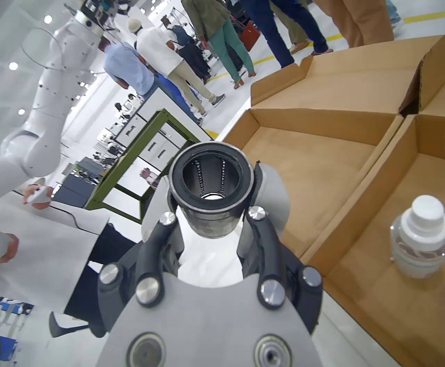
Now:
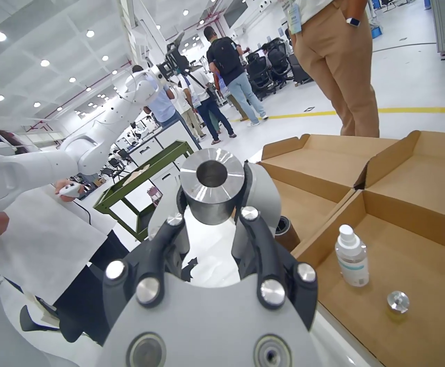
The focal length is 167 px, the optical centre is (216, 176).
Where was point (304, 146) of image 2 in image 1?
[306, 74]
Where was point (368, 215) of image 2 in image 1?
[421, 155]
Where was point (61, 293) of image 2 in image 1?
[68, 300]
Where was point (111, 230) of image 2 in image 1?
[106, 226]
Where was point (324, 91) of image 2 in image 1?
[322, 6]
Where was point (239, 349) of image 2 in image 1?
on the gripper
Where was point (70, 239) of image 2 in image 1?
[58, 246]
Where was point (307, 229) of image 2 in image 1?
[327, 191]
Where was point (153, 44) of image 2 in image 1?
hidden
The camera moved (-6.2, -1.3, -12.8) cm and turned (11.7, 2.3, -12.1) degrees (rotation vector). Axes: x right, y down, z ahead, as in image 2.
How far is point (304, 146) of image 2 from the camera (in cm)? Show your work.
Same point in image 1: (306, 74)
Lens distortion: too large to triangulate
Estimated depth ≈ 63.6 cm
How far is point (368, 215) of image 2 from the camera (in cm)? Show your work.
Same point in image 1: (421, 155)
Lens distortion: too large to triangulate
Estimated depth ≈ 31.7 cm
